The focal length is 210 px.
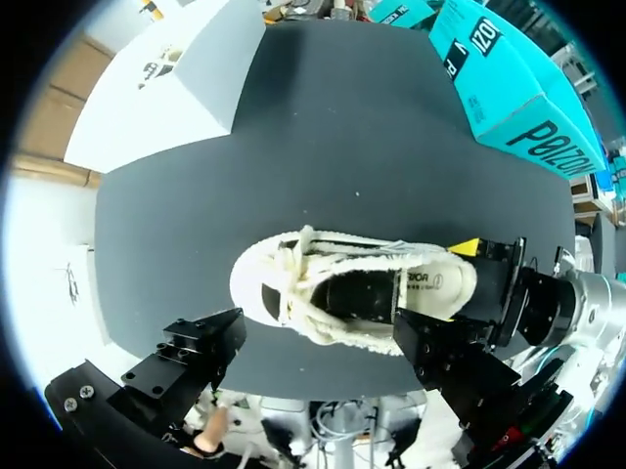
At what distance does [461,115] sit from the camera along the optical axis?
0.222 m

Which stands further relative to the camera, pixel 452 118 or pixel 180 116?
pixel 452 118

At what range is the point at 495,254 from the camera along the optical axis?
16.4 cm

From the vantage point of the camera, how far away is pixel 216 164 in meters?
0.237

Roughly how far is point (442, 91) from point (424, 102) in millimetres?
56

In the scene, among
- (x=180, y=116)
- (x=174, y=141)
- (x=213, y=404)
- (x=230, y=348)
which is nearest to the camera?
(x=230, y=348)

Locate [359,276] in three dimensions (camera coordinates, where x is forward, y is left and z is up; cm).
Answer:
(16.5, -3.0, -2.8)

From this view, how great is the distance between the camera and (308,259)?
0.519ft

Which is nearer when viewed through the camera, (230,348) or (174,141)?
(230,348)

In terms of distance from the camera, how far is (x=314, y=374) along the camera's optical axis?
0.764 feet

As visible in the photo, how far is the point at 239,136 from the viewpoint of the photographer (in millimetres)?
235

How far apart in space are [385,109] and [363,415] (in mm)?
1082

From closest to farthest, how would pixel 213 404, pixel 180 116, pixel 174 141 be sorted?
1. pixel 180 116
2. pixel 174 141
3. pixel 213 404

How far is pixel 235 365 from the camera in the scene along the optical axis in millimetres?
238

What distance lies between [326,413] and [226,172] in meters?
1.085

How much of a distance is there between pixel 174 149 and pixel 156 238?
142mm

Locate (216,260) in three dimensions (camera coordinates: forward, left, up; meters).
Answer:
(0.237, 0.134, -0.023)

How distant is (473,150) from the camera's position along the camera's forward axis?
222 mm

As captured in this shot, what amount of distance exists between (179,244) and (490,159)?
0.479 meters

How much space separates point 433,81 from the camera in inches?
8.79

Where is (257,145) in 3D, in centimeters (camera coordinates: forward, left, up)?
(23.5, 8.3, 12.5)

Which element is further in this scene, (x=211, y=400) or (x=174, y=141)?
(x=211, y=400)

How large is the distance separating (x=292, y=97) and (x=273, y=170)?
0.380ft
